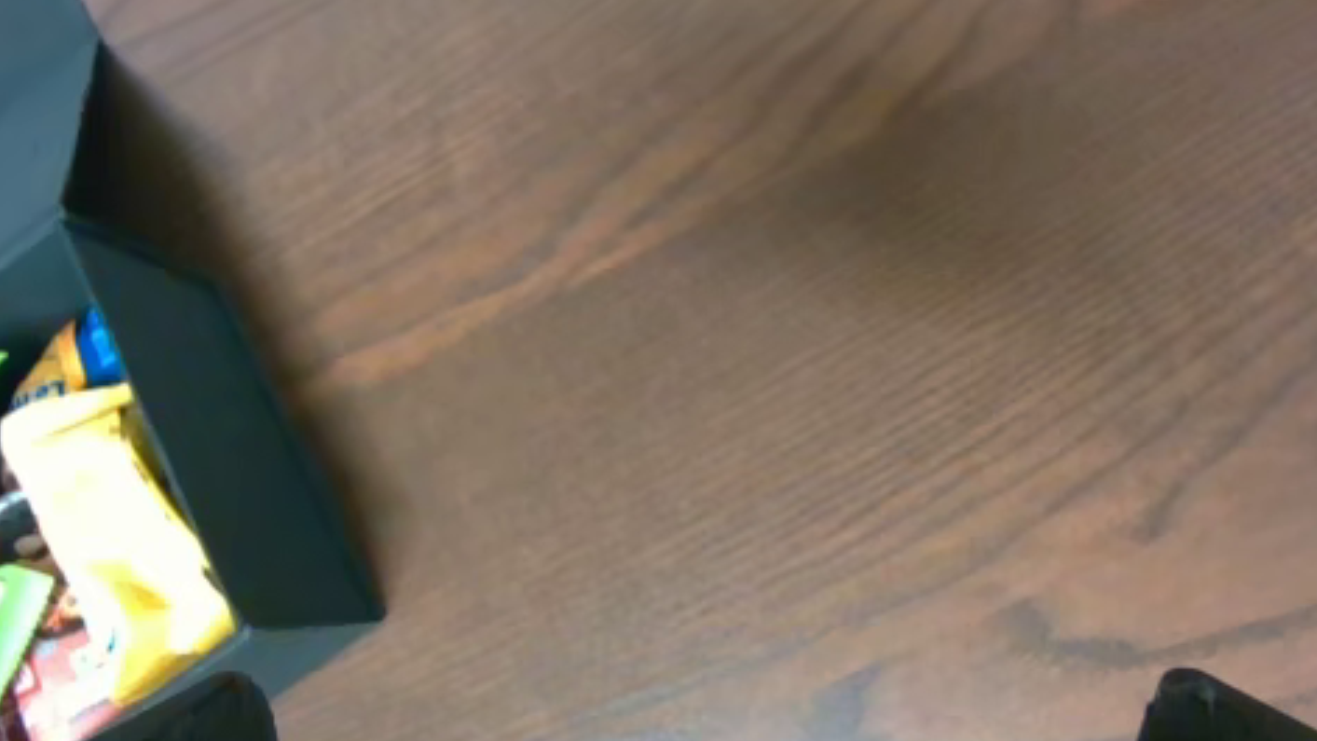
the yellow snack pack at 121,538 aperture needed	44 mm
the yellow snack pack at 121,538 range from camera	309 mm
